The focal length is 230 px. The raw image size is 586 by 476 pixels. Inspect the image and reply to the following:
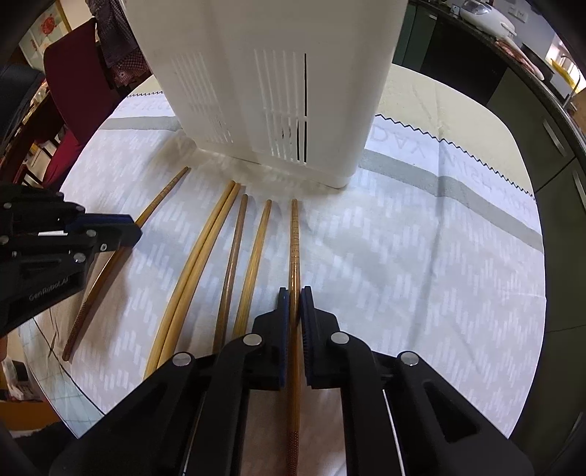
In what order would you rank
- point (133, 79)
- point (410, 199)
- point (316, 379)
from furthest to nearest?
point (133, 79), point (410, 199), point (316, 379)

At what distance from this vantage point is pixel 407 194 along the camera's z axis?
0.15 m

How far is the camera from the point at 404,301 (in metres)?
0.12

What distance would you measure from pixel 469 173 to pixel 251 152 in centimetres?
19.6

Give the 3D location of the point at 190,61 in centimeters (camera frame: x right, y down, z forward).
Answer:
(-5.2, -9.2, 7.9)

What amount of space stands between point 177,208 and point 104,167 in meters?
0.14

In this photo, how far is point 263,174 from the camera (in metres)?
0.16

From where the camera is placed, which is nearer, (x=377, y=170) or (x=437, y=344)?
(x=437, y=344)

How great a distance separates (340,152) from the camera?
0.374ft

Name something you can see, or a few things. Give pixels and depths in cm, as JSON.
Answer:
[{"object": "darker brown chopstick", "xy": [233, 256], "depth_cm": 13.8}, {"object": "paler chopstick", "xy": [255, 256], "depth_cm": 13.7}]

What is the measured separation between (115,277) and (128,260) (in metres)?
0.02

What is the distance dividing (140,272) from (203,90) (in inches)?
5.11

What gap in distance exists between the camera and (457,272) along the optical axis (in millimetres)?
127

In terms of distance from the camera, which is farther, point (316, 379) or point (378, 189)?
point (378, 189)

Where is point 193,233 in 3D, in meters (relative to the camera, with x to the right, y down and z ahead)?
(-0.067, -0.006, 0.145)

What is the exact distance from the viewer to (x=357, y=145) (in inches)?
4.22

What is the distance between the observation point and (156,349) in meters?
0.12

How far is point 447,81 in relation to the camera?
2.236 ft
